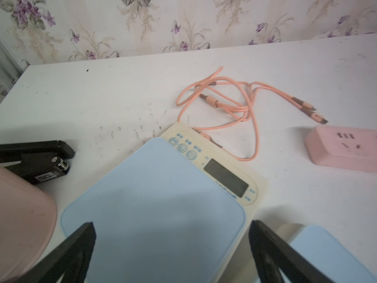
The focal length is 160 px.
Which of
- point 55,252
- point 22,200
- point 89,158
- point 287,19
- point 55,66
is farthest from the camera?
point 287,19

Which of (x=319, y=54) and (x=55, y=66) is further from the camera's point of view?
(x=319, y=54)

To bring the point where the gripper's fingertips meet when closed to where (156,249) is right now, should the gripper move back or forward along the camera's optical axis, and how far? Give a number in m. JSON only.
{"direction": "forward", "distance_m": 0.029}

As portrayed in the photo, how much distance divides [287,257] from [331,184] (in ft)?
0.60

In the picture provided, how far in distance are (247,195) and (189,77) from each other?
241mm

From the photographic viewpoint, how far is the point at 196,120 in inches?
9.95

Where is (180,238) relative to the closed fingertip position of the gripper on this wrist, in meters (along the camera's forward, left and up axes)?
(0.034, -0.002, -0.025)

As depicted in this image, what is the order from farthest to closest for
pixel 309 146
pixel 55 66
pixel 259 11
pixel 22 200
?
pixel 259 11, pixel 55 66, pixel 309 146, pixel 22 200

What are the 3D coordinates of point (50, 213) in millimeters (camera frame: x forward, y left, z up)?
(155, 146, -72)

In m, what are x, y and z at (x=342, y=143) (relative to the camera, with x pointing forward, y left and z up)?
(0.209, -0.183, -0.002)

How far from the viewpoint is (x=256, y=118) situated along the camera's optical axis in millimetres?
260

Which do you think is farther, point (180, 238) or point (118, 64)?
point (118, 64)

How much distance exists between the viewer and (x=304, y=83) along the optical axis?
1.055 ft

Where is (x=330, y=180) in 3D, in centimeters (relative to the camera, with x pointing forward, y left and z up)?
(20.8, -16.8, -4.3)

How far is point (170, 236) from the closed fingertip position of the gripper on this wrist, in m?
0.04

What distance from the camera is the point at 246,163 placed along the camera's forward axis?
212 millimetres

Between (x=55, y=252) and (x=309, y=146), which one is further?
(x=309, y=146)

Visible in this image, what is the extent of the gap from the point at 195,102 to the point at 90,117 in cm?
17.8

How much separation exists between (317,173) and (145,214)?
8.29 inches

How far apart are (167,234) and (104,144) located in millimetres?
152

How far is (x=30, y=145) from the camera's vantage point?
0.573 feet

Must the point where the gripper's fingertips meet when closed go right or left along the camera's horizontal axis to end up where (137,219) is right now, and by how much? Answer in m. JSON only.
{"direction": "left", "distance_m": 0.036}

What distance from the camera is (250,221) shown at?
15.7cm

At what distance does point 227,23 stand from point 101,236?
450 millimetres

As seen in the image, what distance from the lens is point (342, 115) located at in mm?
275

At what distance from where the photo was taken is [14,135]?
0.723ft

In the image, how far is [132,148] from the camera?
0.22 metres
